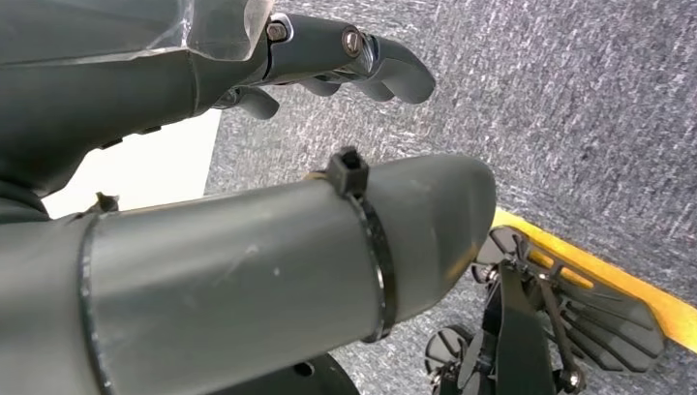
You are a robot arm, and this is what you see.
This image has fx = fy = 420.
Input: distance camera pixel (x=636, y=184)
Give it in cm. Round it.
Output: 56 cm or so.
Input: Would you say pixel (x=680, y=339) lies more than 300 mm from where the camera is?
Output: yes
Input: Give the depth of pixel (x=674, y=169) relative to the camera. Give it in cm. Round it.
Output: Its depth is about 53 cm.
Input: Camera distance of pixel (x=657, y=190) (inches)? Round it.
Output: About 21 in from the camera.
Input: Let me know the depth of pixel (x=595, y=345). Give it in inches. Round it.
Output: The depth is 23 in.
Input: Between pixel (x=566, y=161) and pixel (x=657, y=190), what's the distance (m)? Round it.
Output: Roughly 0.11 m in a straight line.
